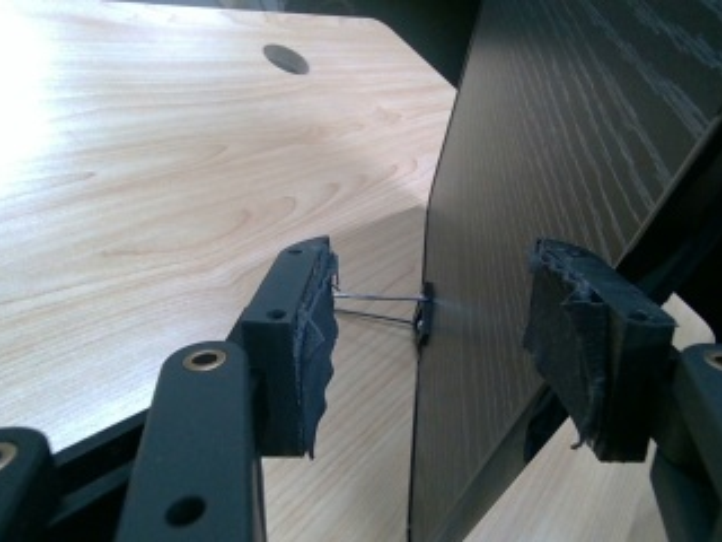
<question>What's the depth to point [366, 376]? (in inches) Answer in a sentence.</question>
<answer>From the lens, point [366, 376] is about 11.6 in away.</answer>
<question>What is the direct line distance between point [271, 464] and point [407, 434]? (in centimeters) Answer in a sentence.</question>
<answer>The distance of point [271, 464] from point [407, 434] is about 8.2 cm.</answer>
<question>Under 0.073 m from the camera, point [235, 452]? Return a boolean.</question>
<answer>true</answer>
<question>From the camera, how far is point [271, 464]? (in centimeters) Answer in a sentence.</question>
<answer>The distance between the lens and point [271, 464] is 23.7 cm.</answer>
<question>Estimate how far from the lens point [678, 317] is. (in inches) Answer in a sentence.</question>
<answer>Relative to the camera, point [678, 317] sits at a depth of 20.5 in.</answer>
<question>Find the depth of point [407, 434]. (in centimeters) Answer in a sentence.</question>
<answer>In camera coordinates, point [407, 434] has a depth of 28.1 cm.</answer>
